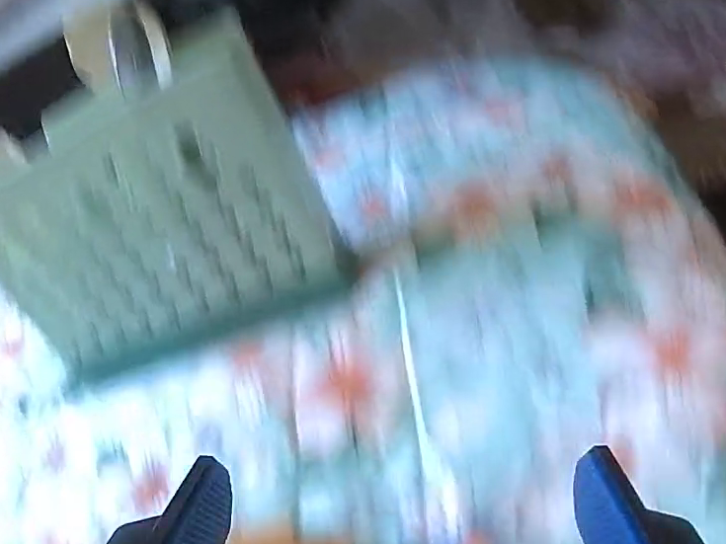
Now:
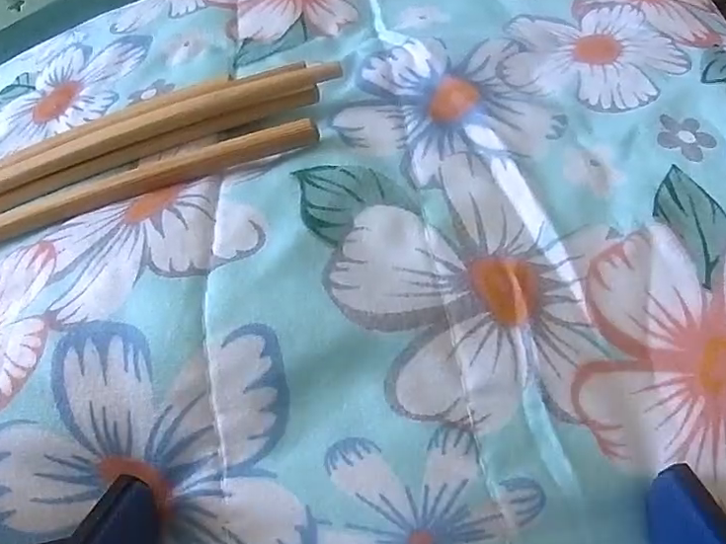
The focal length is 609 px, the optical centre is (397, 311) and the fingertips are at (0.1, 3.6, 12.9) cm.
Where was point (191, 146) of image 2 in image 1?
out of view
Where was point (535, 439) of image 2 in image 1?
out of view
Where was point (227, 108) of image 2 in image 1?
out of view
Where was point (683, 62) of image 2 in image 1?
[693, 476]
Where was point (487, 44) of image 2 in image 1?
[511, 478]
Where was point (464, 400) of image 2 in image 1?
out of view
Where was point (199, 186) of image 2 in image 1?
out of view
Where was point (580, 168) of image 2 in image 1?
out of view
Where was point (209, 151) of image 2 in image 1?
out of view
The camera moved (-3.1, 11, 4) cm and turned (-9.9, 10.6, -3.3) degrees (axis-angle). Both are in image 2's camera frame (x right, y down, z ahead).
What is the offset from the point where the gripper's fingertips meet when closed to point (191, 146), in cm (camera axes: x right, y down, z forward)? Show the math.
Match in image 1: out of view, so can't triangulate
Depth by eye ≈ 16.5 cm
Right of the camera ≈ -6.0 cm
Down from the camera ≈ -4.8 cm
Offset = (right, down, depth) − fingertips = (-6.0, -4.8, 16.5) − (0.1, 3.6, 12.9) = (-6.1, -8.4, 3.6) cm
Would the fingertips close on that exact spot? no
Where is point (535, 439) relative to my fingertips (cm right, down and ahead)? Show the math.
Match in image 1: out of view, so can't triangulate
Depth by eye ≈ 11.0 cm
Right of the camera = (x − centre x) × depth ÷ focal length = (535 − 397) × 11.0 ÷ 609 = 2.5 cm
Down from the camera = (y − centre y) × depth ÷ focal length = (439 − 311) × 11.0 ÷ 609 = 2.3 cm
Offset = (right, down, depth) − fingertips = (2.5, 2.3, 11.0) − (0.1, 3.6, 12.9) = (2.4, -1.3, -1.9) cm
Would the fingertips close on that exact spot? maybe
